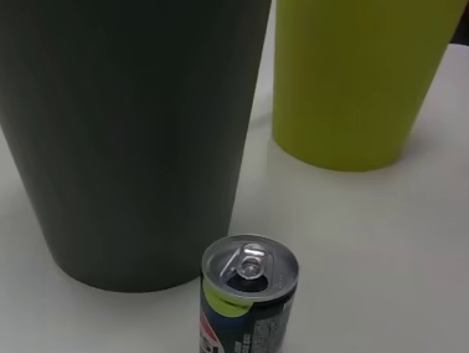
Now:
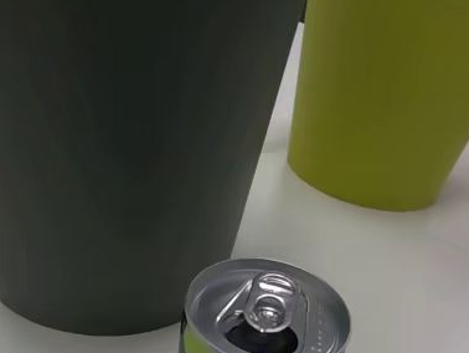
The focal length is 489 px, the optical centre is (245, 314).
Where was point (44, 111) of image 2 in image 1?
[100, 151]
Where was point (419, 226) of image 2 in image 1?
[382, 183]
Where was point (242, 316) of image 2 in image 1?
[235, 271]
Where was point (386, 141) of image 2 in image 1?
[348, 116]
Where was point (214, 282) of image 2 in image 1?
[217, 251]
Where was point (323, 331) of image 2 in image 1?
[283, 274]
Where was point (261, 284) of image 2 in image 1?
[245, 250]
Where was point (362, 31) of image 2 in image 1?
[320, 31]
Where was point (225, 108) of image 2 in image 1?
[214, 132]
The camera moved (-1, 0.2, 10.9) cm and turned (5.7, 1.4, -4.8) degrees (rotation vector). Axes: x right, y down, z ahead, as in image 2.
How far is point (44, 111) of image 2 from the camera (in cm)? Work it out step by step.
In image 1: (100, 151)
Lens distortion: small
Without the rotation = (100, 151) rotated by (-5.7, -1.4, 4.8) degrees = (103, 191)
Parallax in y = 191 - 111 = 80 px
Pixels from centre = 191 - 314 = -123 px
Depth = (focal length * move down - pixels from centre * move ahead) / parallax = (489 * 0.2 - (-123) * 10.9) / 80 = (97.8 - (-1340.7)) / 80 = 1438.5 / 80 = 18.0 cm
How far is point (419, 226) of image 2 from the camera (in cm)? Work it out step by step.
In image 1: (382, 183)
Lens distortion: small
Without the rotation = (382, 183) rotated by (-5.7, -1.4, 4.8) degrees = (375, 246)
Parallax in x = 375 - 419 = -44 px
Pixels from centre = 375 - 245 = 130 px
Depth = (focal length * move right - pixels from centre * move ahead) / parallax = (489 * (-1) - 130 * 10.9) / (-44) = (-489 - 1417) / (-44) = -1906 / (-44) = 43.3 cm
